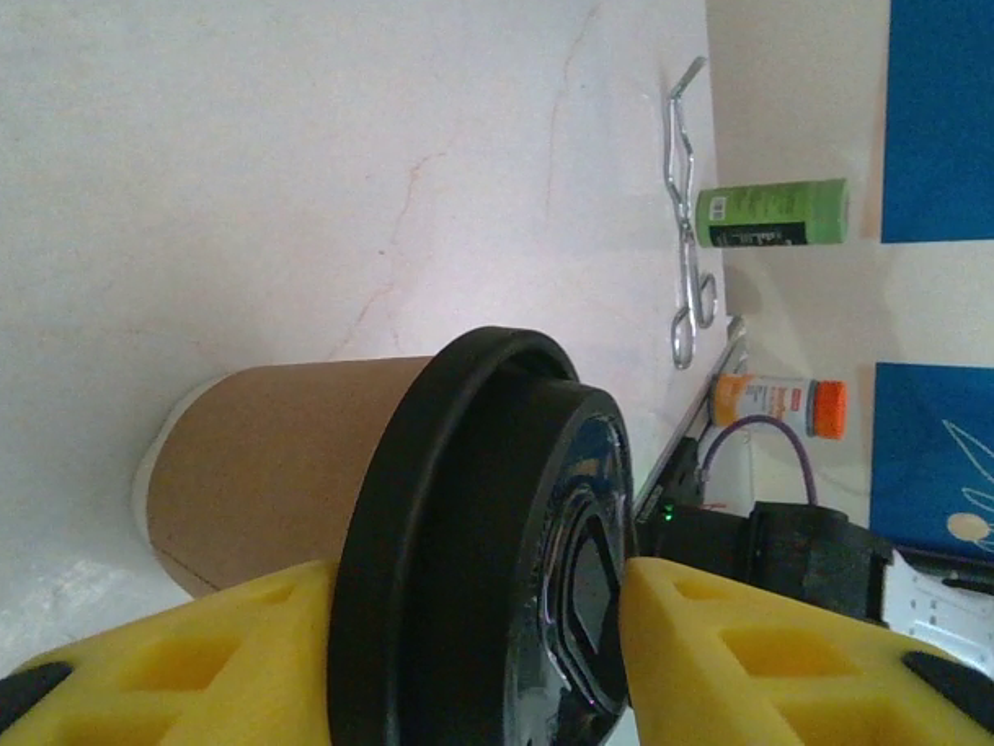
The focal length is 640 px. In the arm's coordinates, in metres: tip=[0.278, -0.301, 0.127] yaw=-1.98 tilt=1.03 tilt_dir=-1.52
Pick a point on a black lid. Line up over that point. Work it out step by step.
Black lid: at (488, 546)
Where the gripper would land: (296, 540)
Gap right in the picture ≈ -0.005 m (measured parallel to the ground, though from here the point appears right of the landing spot)
Gap up in the picture ≈ 0.010 m
Picture right, in the arm's axes = (cos(yaw), sin(yaw)) = (cos(-1.98), sin(-1.98)) = (-0.398, -0.917)
Picture up, in the arm's axes = (-sin(yaw), cos(yaw)) = (0.917, -0.398)
Move = gap right × picture right + gap up × picture up = -0.005 × (-0.398, -0.917) + 0.010 × (0.917, -0.398) = (0.011, 0.001) m
Target = tip + move = (0.278, -0.301) + (0.011, 0.001) = (0.289, -0.300) m
Length of the move = √(0.011² + 0.001²) = 0.011 m
Lined up before moving (within 0.02 m)? 0.011 < 0.02, so yes
